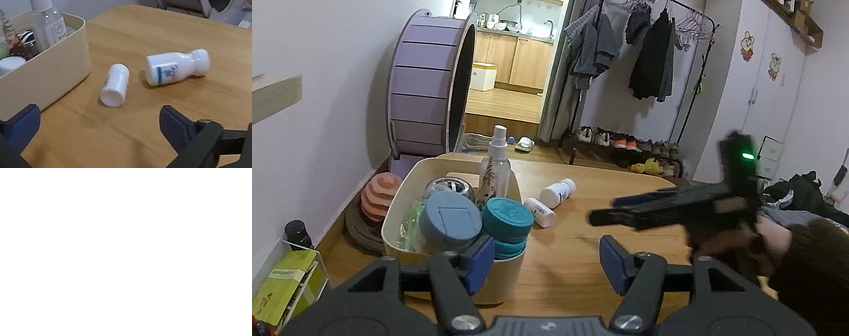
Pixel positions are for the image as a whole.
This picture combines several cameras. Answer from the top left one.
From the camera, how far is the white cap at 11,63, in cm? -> 23.7 cm
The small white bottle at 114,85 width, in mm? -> 25 mm
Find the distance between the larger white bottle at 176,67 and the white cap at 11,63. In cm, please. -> 17.5 cm
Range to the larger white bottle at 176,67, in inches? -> 10.3 in
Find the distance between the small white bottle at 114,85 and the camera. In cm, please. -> 25.7 cm
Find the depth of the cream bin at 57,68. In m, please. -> 0.265 m
